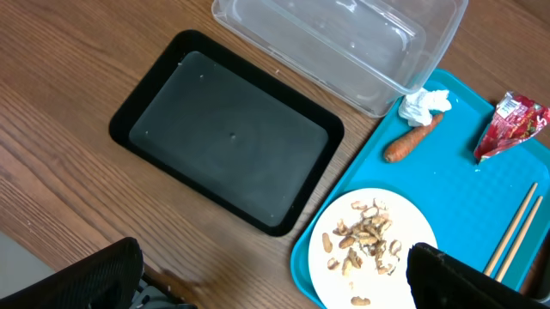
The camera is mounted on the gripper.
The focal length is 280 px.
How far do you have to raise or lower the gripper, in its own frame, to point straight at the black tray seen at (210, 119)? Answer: down: 2.3 inches
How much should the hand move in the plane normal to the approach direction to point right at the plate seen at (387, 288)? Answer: right: 6.1 inches, then down: 10.3 inches
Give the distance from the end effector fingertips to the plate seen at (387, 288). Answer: 14.2 inches
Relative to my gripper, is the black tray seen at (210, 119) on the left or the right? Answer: left
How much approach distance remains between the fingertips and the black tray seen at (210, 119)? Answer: 12.2 inches
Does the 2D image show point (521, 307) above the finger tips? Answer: no
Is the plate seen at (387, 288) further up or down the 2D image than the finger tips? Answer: down
